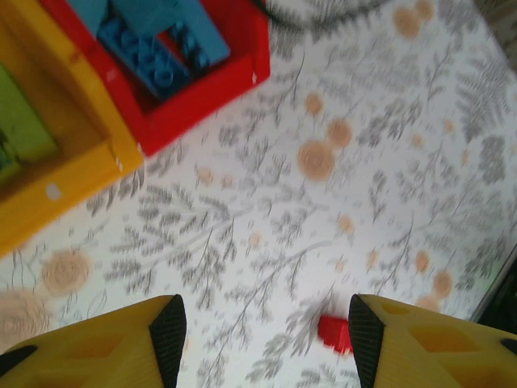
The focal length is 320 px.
1. A vertical line starts at the photo's centre and slides sideways. To reach a side edge without ever crossing the yellow bin at (73, 186), which way should it slide, right or left?
right
2. Hooking the yellow bin at (73, 186) and towing it rightward across the picture would take it which way, toward the centre or away from the centre?
toward the centre
3. When handing tools across in bottom-to-top image order, which of the green brick at (24, 121) or the loose red brick at (334, 333) passes over first?
the loose red brick
